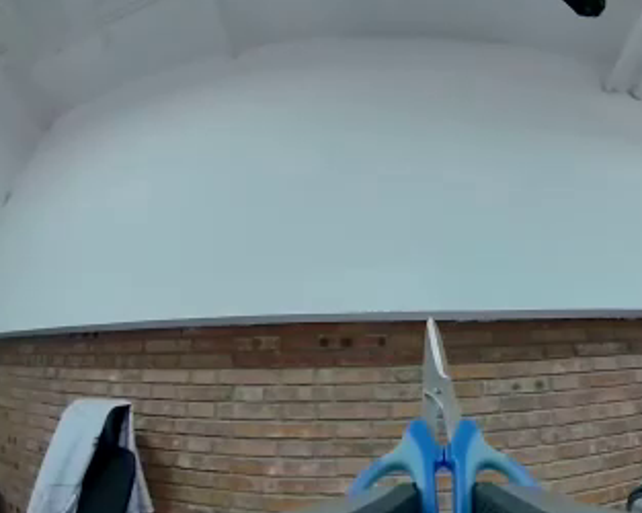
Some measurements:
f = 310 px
- point <620, 269> or point <638, 501> farther away: Point <620, 269>
- direct distance point <604, 429>–point <513, 159>: 1.072 m
- more remote of point <513, 159> and point <597, 241>: Point <513, 159>
- depth margin point <243, 339> over point <604, 429>: 0.553 m
- point <271, 91> depth from viewpoint: 1.618 m
- point <638, 501> distance from point <620, 269>: 1.069 m
- 3D distance between point <597, 241> and point <243, 339>: 1.349 m
